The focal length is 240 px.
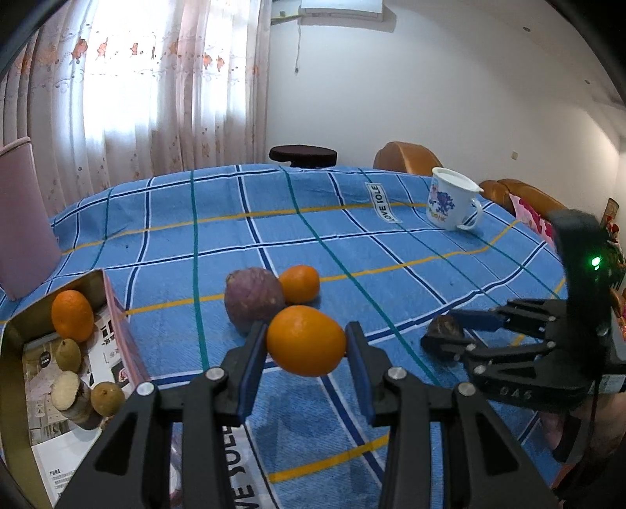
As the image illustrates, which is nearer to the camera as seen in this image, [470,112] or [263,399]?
[263,399]

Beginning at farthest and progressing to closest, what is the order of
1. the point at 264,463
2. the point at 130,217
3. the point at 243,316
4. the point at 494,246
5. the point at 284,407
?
the point at 494,246 > the point at 130,217 > the point at 243,316 > the point at 284,407 > the point at 264,463

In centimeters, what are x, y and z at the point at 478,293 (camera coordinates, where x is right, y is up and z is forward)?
(20.9, -3.2, 23.5)

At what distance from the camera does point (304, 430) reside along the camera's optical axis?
12.3cm

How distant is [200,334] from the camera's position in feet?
0.574

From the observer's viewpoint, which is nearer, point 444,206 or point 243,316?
point 243,316

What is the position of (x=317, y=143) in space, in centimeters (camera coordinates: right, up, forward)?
(12.3, 129.6, 225.7)

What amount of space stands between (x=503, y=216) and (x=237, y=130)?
6.582ft

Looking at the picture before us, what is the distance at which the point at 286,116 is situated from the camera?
2.137m

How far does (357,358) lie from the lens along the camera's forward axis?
0.092m

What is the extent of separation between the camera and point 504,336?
7.09 inches

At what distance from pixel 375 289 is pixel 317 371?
5.87 inches

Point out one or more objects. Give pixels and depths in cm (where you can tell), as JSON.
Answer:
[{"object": "purple fruit", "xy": [253, 300], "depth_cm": 15.9}, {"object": "dark stool", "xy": [303, 155], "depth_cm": 185.4}, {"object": "white mug", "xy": [452, 204], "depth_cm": 35.5}, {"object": "open box", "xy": [20, 393]}]

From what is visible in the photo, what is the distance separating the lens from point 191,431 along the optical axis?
0.050m

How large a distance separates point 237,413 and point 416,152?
158.2 centimetres

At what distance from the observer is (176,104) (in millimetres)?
939

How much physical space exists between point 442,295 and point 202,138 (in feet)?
5.505

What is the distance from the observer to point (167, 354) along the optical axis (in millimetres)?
155
